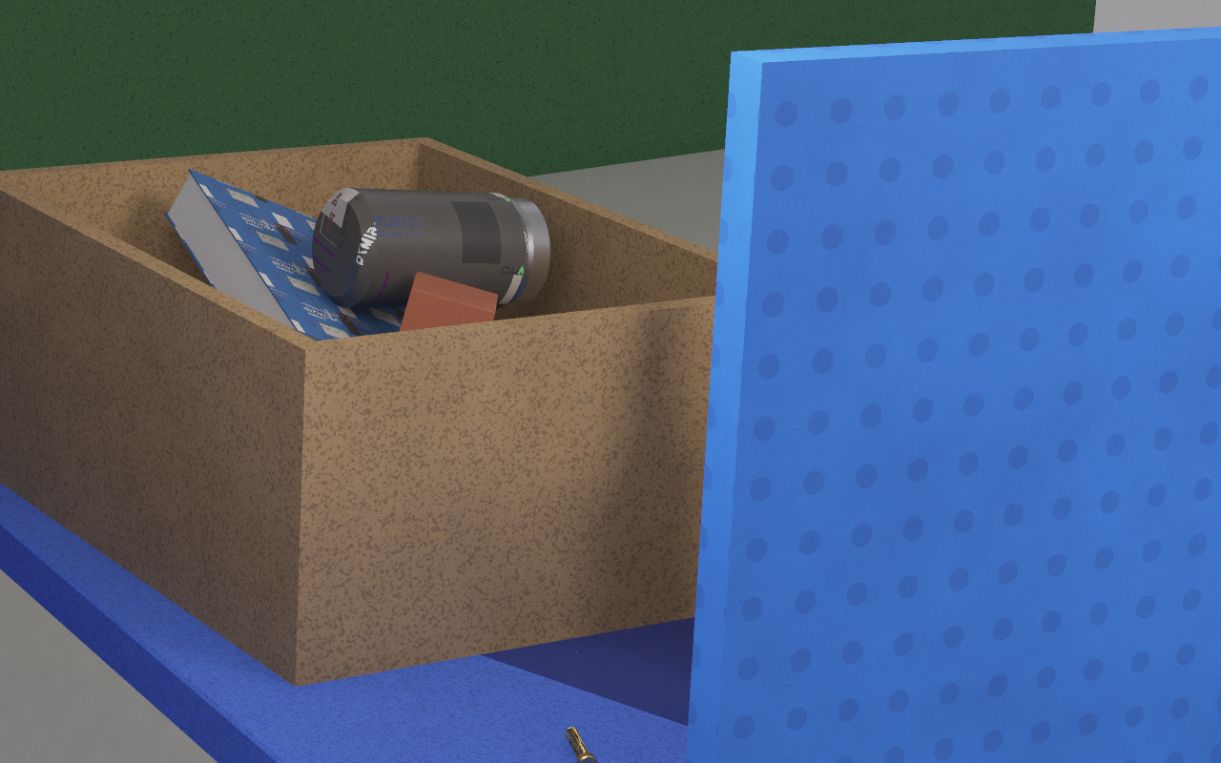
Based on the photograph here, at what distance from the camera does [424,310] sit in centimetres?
180.8

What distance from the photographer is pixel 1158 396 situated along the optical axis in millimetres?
1274

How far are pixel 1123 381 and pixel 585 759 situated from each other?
1.359 ft

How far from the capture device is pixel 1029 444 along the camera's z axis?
1.249 meters

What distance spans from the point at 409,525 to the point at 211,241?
29.9 centimetres

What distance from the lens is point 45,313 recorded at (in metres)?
1.873

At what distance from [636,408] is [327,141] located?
428.9 cm

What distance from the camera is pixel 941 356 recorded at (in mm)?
1218

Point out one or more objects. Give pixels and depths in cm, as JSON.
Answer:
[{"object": "bolt", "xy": [579, 747], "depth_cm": 159.6}]

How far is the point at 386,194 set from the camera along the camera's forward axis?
186.3cm

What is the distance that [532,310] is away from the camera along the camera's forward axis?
199.8 cm

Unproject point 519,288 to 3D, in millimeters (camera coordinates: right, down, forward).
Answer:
(-51, -52, 1908)

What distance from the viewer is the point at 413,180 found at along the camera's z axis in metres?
2.092

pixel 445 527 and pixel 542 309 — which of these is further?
pixel 542 309

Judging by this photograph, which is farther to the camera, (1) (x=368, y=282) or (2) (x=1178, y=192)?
(1) (x=368, y=282)

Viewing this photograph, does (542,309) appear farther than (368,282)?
Yes

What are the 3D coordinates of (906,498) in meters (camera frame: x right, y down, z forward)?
(0.106, 0.042, 1.227)

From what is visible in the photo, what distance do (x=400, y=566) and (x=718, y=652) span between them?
0.499m
